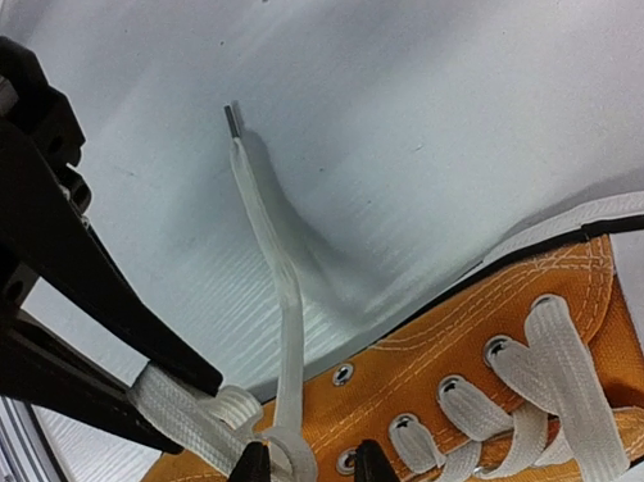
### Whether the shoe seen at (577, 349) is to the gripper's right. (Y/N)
Y

